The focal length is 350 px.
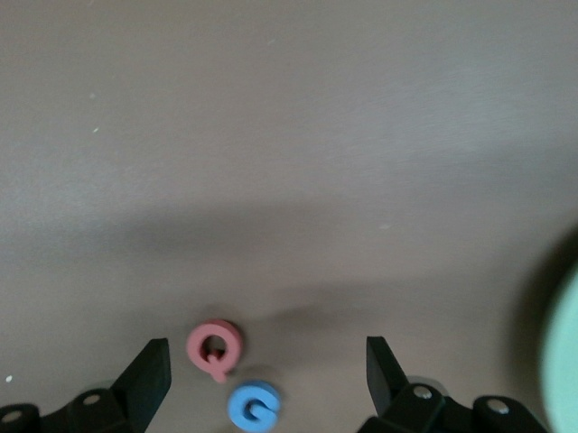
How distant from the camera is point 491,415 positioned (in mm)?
93

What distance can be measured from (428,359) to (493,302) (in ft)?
0.18

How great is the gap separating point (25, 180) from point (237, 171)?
0.446 ft

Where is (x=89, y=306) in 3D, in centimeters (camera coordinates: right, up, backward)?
(-13.1, -5.8, -22.6)

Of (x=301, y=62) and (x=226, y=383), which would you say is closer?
(x=301, y=62)

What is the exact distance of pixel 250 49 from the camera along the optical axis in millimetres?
207

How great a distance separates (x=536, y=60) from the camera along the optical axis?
7.92 inches

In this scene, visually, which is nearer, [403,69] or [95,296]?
[403,69]

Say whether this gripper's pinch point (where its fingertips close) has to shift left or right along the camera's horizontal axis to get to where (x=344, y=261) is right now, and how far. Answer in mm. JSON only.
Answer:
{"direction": "right", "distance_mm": 44}

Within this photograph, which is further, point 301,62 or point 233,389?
point 233,389

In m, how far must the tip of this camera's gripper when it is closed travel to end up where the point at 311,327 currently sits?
0.06

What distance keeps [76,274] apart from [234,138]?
0.14 meters

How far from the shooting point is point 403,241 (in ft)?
0.70

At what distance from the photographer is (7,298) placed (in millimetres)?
228

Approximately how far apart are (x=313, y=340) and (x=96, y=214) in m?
0.16

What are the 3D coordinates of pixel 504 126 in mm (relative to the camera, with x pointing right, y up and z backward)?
(126, 54, -205)

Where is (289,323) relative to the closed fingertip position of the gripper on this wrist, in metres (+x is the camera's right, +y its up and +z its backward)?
(0.010, -0.007, -0.058)

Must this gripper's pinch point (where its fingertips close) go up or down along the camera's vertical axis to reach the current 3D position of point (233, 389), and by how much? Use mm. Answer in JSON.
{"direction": "down", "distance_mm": 53}

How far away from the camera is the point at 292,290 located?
0.22 meters

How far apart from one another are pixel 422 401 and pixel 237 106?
178mm

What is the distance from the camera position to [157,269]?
222 mm

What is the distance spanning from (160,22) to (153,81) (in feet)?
0.12

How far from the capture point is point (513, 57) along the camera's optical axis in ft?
0.66

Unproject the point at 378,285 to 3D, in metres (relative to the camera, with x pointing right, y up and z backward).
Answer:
(0.055, -0.042, -0.217)

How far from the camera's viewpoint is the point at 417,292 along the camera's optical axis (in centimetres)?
21.6
